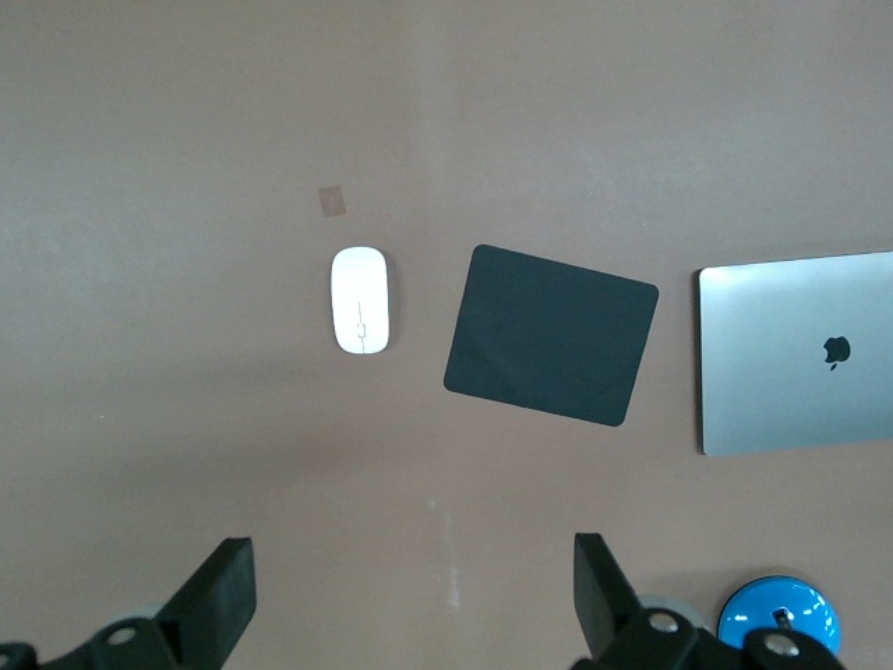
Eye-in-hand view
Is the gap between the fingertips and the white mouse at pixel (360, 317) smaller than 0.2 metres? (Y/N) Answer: N
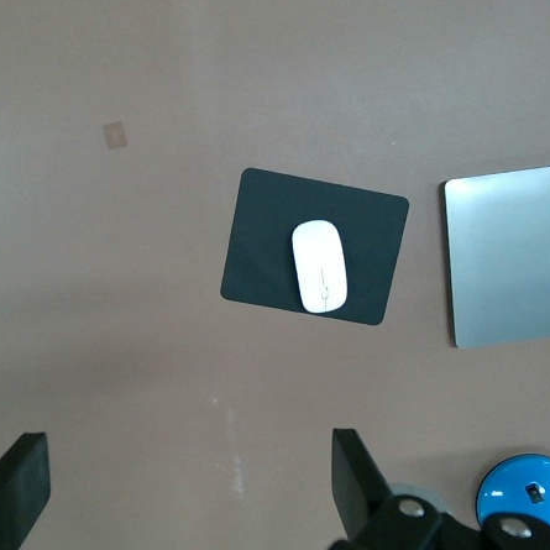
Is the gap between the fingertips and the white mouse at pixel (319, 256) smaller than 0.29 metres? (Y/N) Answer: N
